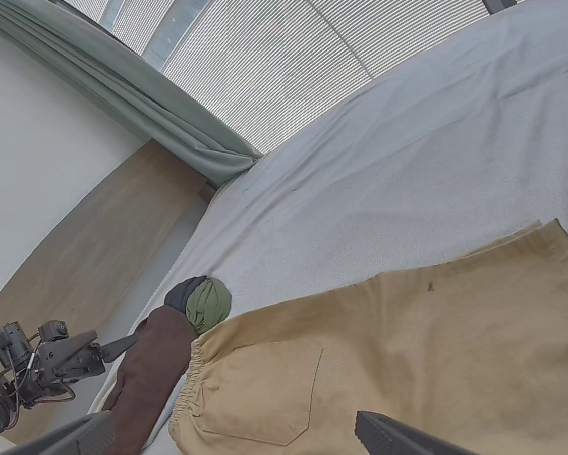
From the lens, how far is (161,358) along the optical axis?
43.2 centimetres

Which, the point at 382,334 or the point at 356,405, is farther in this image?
the point at 382,334

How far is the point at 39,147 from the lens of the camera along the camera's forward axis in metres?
0.876

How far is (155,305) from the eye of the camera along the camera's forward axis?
763mm

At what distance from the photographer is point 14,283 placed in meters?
0.591

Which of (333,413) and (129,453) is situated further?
(129,453)

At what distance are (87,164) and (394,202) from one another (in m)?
1.274

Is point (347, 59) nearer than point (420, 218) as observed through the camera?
No

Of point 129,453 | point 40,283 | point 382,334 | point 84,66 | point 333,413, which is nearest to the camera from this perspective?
point 333,413

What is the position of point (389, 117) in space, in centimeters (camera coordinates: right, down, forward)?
(25.5, -26.6, 61.8)

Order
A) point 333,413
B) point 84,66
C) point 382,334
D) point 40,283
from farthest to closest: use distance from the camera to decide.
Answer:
point 84,66 → point 40,283 → point 382,334 → point 333,413

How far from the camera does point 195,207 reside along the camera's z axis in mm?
1339

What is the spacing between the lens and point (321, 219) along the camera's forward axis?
48.8 cm

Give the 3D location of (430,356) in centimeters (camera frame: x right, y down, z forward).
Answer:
(13.0, 10.2, 19.6)

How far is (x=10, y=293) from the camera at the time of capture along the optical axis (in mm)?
567

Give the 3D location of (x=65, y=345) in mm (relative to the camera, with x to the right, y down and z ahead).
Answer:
(-267, 135, 227)

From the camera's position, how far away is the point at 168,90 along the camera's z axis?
1137mm

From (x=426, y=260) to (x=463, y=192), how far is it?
0.110 m

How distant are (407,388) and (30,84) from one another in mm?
1857

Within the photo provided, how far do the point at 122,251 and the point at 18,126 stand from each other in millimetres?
833

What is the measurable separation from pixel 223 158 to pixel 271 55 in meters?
0.532

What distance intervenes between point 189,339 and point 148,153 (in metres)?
1.142

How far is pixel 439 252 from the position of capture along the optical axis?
26.9 cm
